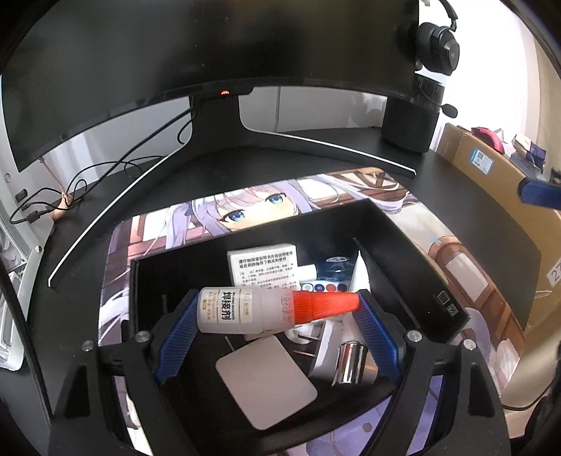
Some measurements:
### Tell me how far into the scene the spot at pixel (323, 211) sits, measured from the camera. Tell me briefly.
Close to 5.6 inches.

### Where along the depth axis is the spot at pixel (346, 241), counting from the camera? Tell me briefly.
Somewhere near 7.0 inches.

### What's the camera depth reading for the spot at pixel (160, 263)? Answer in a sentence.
I'd estimate 4.7 inches.

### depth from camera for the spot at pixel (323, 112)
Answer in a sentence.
It's roughly 19.0 inches from the lens.

